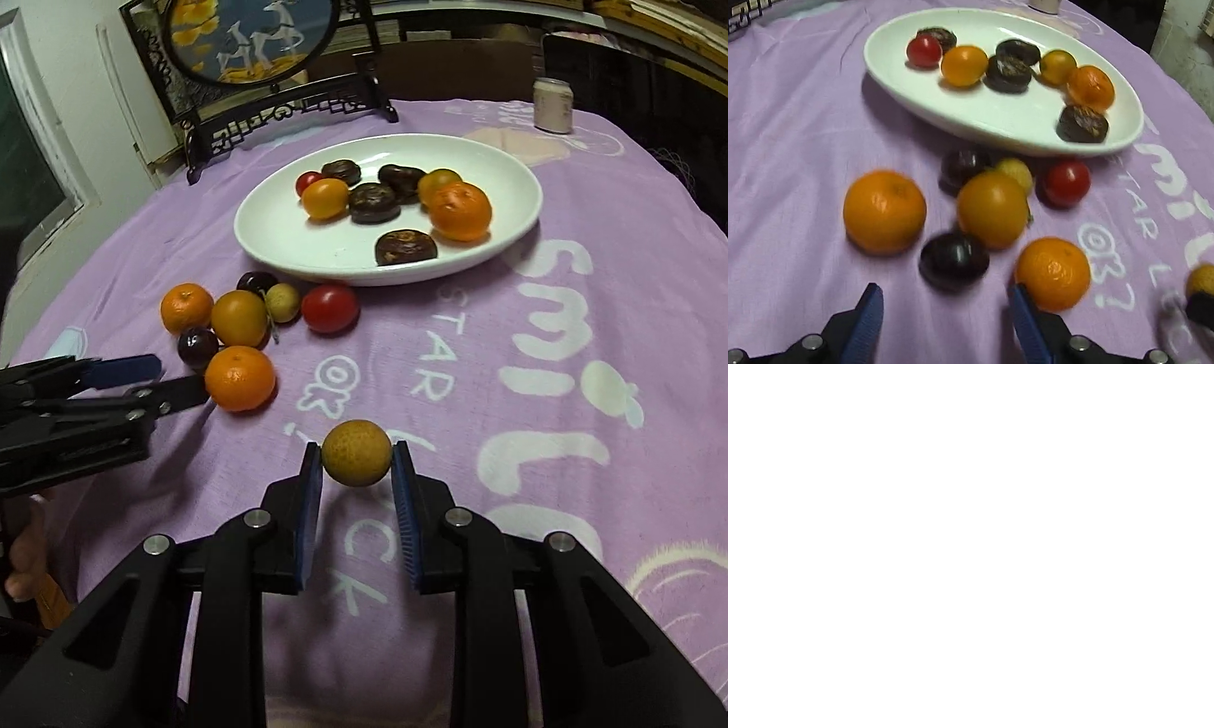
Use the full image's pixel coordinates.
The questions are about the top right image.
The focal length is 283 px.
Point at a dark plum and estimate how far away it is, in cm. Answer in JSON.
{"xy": [954, 261], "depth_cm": 11.8}
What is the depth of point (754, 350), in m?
0.10
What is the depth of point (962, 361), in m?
0.11
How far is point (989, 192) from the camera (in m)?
0.13
